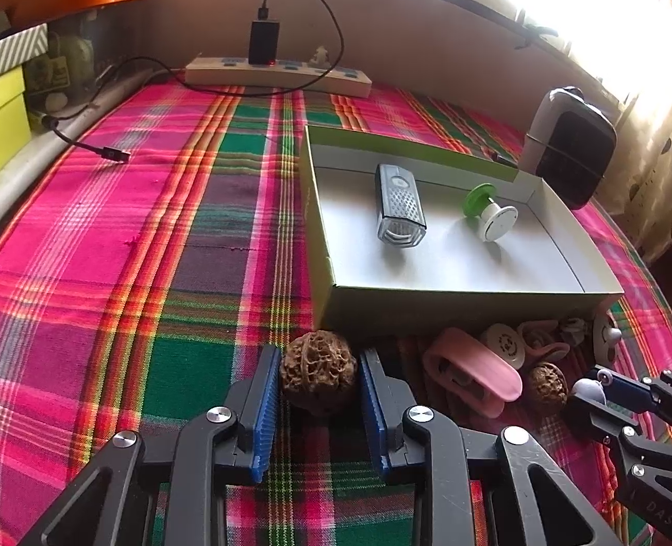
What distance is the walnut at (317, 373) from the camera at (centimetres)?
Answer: 10.0 cm.
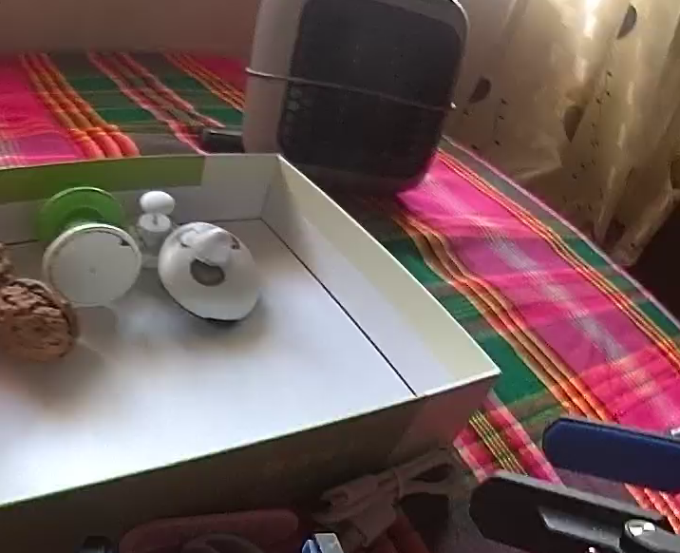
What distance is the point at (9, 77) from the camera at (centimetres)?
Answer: 38.3 cm.
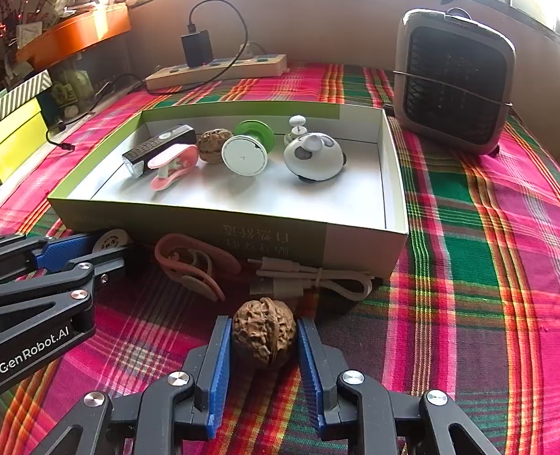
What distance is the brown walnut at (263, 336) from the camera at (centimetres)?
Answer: 10.0 cm.
